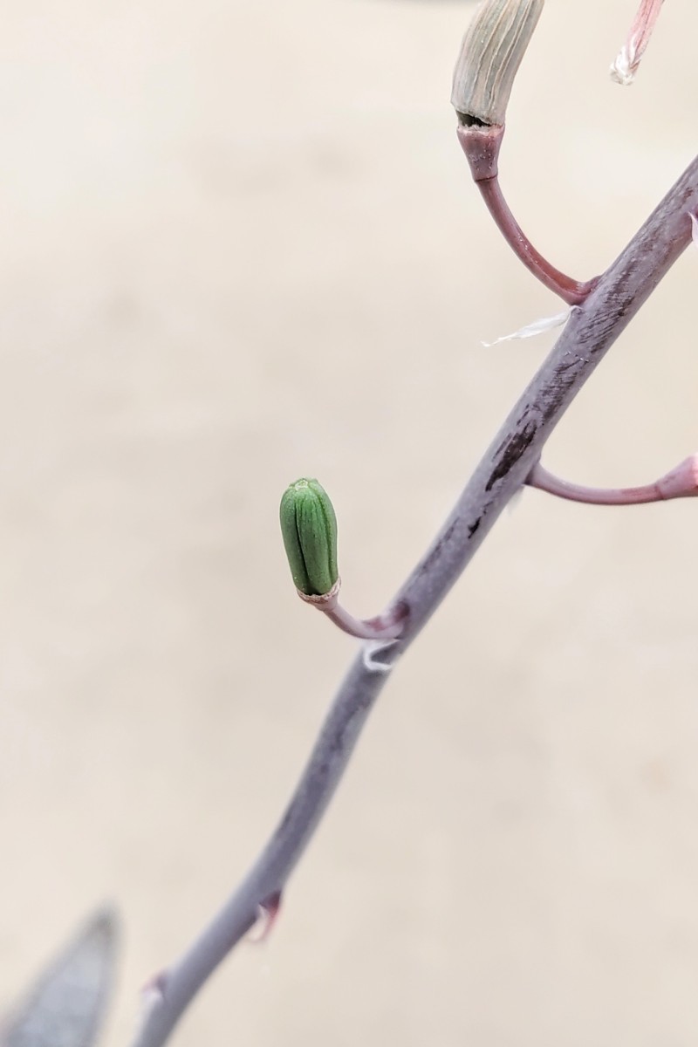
**Question:** What is the real-world size of the green seed pod at column 310, row 537 at its longest?
**Answer:** 0.6 inches end to end.

